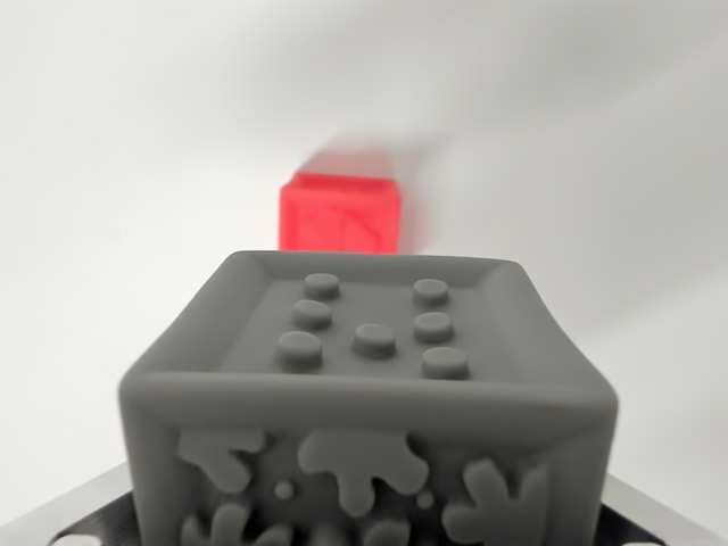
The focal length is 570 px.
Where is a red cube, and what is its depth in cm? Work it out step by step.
Location: (332, 213)
Endpoints: (279, 210), (399, 215)
Apparent span = sqrt((399 - 279)^2 + (215 - 210)^2) = 120 px
Physical span ≈ 5.3 cm
Depth = focal length * physical span / apparent span = 570 * 5.3 / 120 = 25.2 cm
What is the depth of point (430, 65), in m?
0.29
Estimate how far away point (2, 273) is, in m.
0.32
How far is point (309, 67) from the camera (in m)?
0.29
